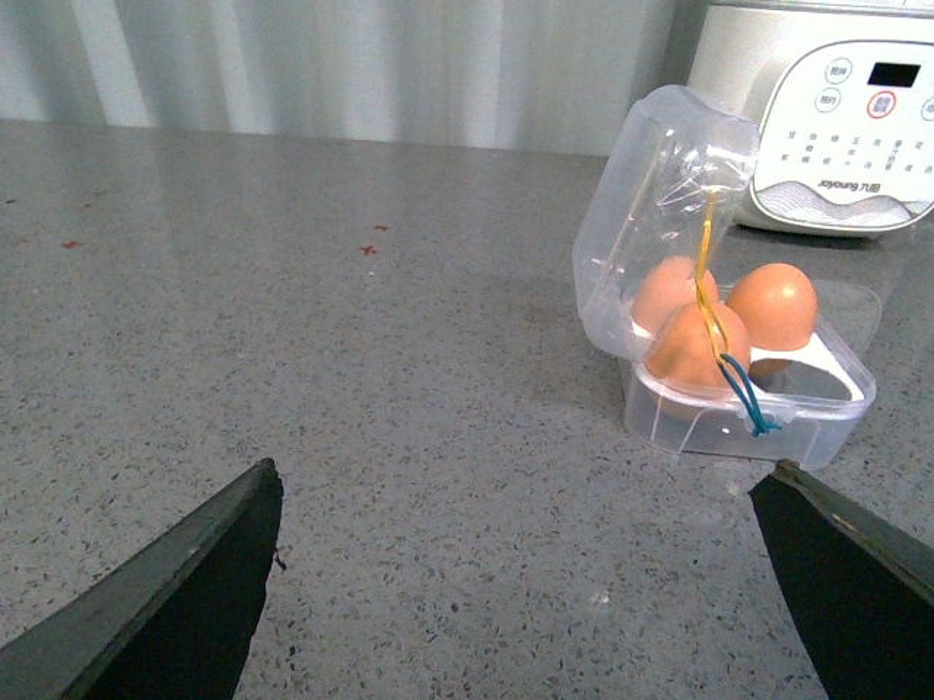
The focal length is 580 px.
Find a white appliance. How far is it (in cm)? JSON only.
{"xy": [832, 76], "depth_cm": 42.1}
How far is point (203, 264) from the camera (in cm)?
39.9
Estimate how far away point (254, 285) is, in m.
0.376
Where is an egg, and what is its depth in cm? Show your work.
Position in the image: (774, 299)
Edges: (754, 270), (802, 346)
Apparent size = √((802 - 754)² + (346 - 270)²) = 90 px
Actual size ≈ 4.4 cm
Distance from the camera = focal length × actual size / apparent size = 580 × 4.4 / 90 = 28.4 cm
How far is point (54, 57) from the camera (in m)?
0.692
